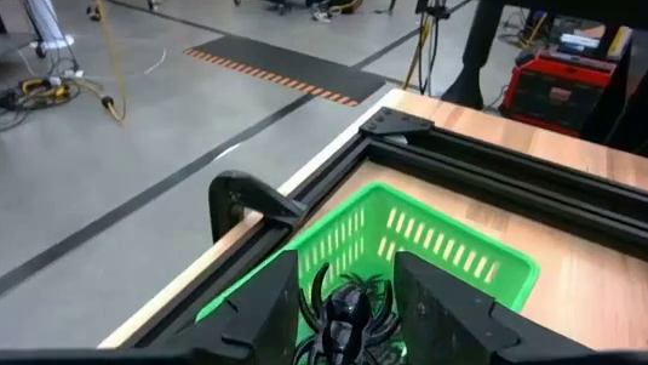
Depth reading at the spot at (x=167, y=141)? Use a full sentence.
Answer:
In this image, the depth of the spot at (x=167, y=141) is roughly 6 ft.
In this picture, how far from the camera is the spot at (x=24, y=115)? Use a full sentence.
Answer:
Looking through the camera, the spot at (x=24, y=115) is about 7 ft away.
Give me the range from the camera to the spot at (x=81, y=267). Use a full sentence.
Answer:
The estimated depth of the spot at (x=81, y=267) from the camera is 4 ft.
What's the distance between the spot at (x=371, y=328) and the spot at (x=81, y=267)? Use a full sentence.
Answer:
The real-world distance between the spot at (x=371, y=328) and the spot at (x=81, y=267) is approximately 4 ft.
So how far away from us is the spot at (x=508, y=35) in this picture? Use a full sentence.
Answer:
The camera sees the spot at (x=508, y=35) at a depth of 11 ft.
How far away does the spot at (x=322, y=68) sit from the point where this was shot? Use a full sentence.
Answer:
From the viewpoint of this photo, the spot at (x=322, y=68) is 9 ft away.
